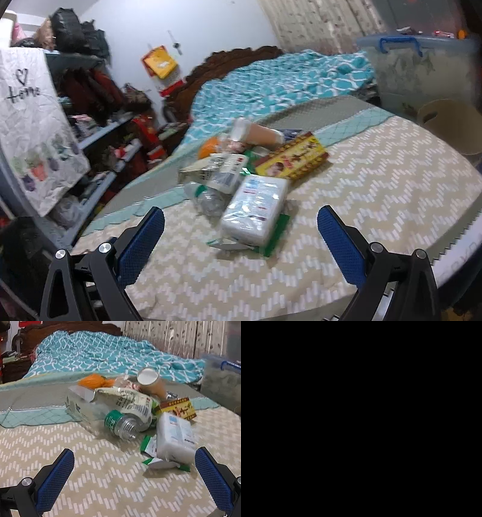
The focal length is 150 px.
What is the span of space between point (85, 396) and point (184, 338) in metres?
1.586

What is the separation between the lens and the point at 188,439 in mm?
233

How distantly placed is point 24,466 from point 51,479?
0.176 m

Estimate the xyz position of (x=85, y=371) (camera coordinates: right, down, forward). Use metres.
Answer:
(-0.176, -0.227, 0.694)

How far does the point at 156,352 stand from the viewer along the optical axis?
4.501ft

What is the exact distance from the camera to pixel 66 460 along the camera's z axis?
103 mm

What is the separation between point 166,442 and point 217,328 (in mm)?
1457

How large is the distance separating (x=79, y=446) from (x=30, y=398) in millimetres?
287

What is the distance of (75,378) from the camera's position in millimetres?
609

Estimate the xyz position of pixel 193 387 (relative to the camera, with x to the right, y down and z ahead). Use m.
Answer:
(0.428, -0.182, 0.803)

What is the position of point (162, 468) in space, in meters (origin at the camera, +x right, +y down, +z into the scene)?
(0.068, 0.083, 0.234)

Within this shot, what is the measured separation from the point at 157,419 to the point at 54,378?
48.5 cm

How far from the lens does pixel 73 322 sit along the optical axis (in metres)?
1.887

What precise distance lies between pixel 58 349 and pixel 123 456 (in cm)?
179.4

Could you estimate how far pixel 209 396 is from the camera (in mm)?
726

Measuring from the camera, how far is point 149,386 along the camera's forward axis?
0.337m

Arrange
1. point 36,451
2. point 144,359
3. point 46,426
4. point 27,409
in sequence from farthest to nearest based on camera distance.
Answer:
point 144,359
point 27,409
point 46,426
point 36,451

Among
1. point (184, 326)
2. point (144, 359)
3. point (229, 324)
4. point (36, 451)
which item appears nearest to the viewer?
point (36, 451)

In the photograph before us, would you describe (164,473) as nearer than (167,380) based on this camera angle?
Yes

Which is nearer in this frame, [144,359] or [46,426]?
[46,426]

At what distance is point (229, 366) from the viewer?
1.775 ft

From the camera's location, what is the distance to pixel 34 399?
1.374 ft

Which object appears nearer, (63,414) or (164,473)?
(164,473)
